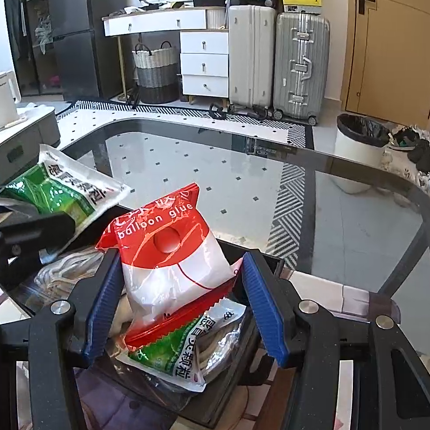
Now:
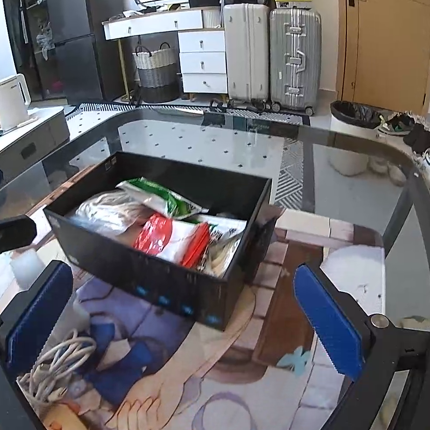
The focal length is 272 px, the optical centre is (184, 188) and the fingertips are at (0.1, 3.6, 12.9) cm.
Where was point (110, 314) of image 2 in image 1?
[81, 401]
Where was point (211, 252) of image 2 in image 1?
[199, 343]
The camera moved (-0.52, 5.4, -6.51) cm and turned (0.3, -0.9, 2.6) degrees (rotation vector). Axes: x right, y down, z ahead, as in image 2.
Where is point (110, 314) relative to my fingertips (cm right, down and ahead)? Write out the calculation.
Match in image 1: (81, 401)
Lens distortion: too large to triangulate
Depth ~ 21.3 cm
Right of the camera ~ -6.5 cm
Down from the camera ~ 11.0 cm
From the fingertips = (right, down, depth) - fingertips = (-6.5, 11.0, 21.3) - (0.1, 3.6, 12.9) = (-6.6, 7.4, 8.4) cm
Between the fingers? no
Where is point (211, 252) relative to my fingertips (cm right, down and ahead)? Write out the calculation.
Match in image 1: (199, 343)
Lens distortion: too large to triangulate
Depth ~ 22.1 cm
Right of the camera = (x - centre x) * depth / focal length = (211 - 184) * 22.1 / 272 = 2.2 cm
Down from the camera = (y - centre y) * depth / focal length = (252 - 188) * 22.1 / 272 = 5.2 cm
From the fingertips = (right, down, depth) - fingertips = (2.2, 5.2, 22.1) - (0.1, 3.6, 12.9) = (2.1, 1.6, 9.2) cm
Between the fingers? no
